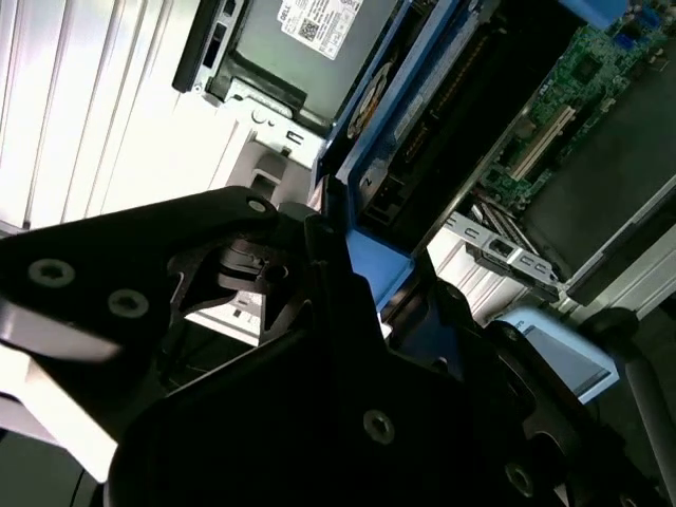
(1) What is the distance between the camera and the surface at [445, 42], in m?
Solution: 0.126
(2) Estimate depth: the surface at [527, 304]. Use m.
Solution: 0.536
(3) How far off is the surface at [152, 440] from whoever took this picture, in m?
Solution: 0.056
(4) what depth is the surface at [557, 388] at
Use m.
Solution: 0.110
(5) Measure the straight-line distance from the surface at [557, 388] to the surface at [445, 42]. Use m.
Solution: 0.104
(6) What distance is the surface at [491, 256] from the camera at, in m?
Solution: 0.346
